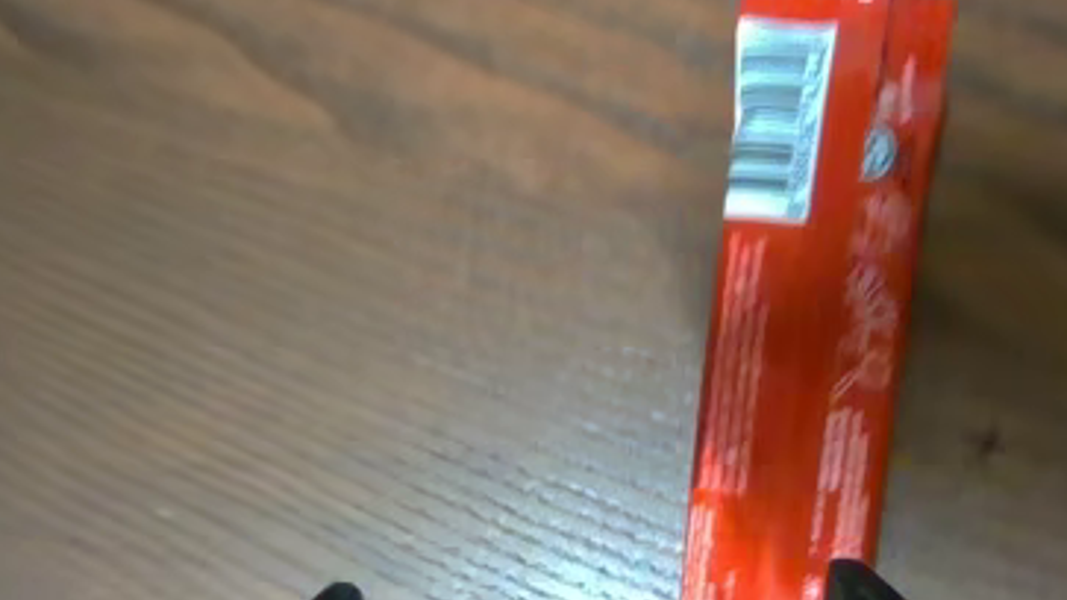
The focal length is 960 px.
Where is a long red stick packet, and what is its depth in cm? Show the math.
Location: (839, 33)
Opposite edges: (707, 365), (894, 385)
Size in the image = √((894 - 707)² + (385 - 365)²) = 188 px
Physical size ≈ 2.9 cm
Distance = focal length · physical size / size in the image = 960 · 2.9 / 188 = 14.8 cm
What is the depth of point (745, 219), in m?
0.154
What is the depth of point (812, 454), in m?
0.150
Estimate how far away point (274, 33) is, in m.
0.191
